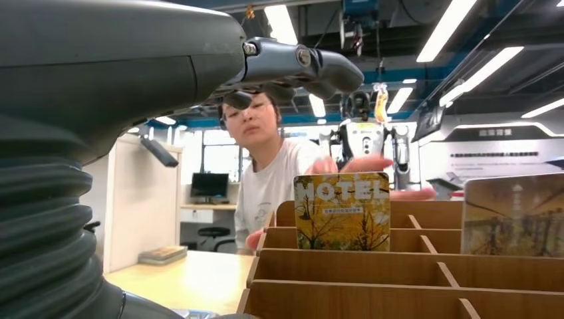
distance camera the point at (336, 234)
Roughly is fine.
0.16 metres
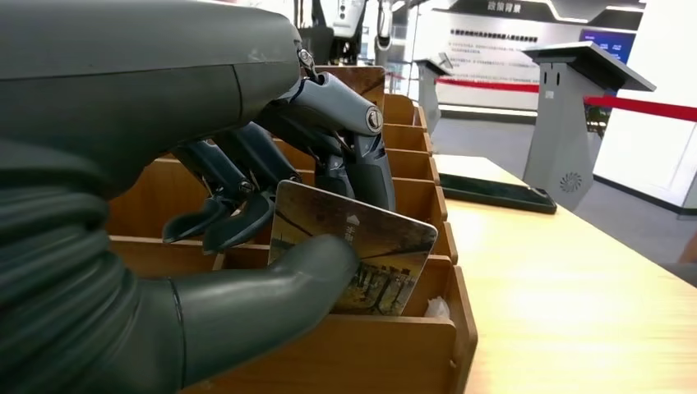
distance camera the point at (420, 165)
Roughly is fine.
0.22 metres
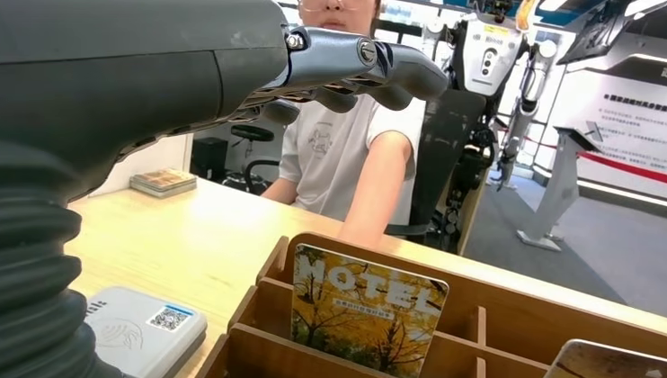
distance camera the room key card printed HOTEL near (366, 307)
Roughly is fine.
0.14 metres
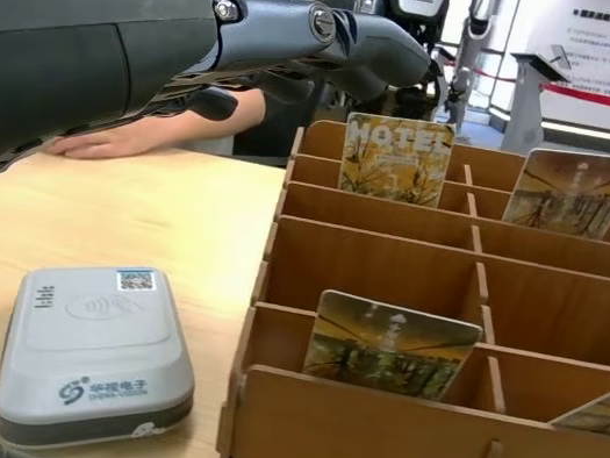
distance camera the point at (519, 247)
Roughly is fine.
0.23 metres
